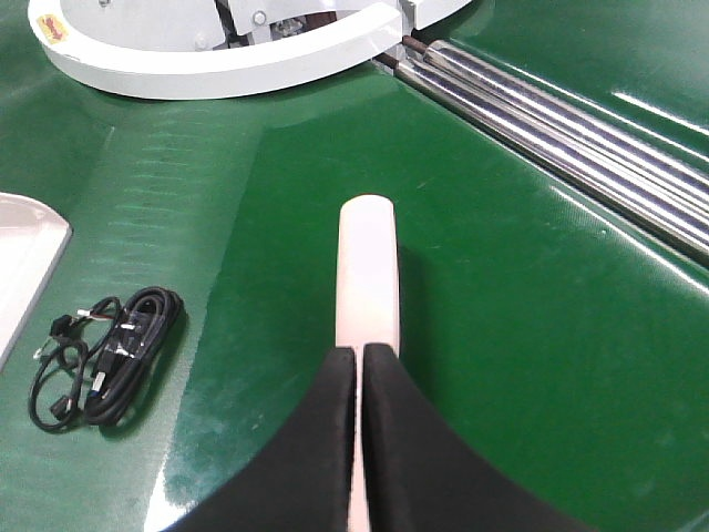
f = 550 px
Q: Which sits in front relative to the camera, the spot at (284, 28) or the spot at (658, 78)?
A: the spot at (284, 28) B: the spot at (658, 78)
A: B
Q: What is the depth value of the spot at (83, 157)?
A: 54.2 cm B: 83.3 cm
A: A
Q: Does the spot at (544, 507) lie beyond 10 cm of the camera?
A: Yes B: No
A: B
